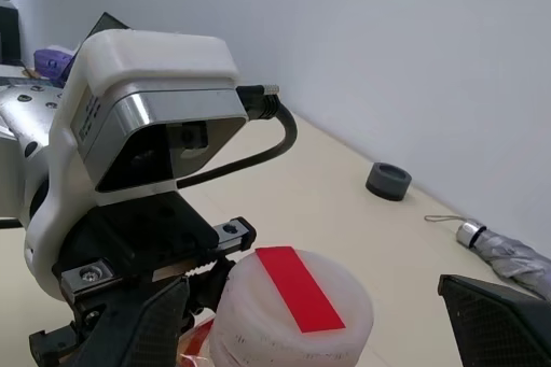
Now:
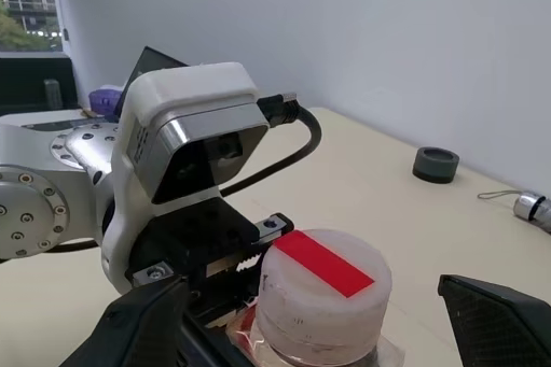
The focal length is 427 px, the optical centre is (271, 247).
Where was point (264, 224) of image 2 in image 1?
[224, 228]
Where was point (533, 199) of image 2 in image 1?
[475, 228]
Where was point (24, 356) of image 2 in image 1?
out of view
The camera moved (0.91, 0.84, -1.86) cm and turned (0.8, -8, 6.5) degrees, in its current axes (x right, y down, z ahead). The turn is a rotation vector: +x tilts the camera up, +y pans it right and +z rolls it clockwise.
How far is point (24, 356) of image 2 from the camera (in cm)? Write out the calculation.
Same point in image 1: out of view, so can't triangulate
Depth ≈ 31.2 cm
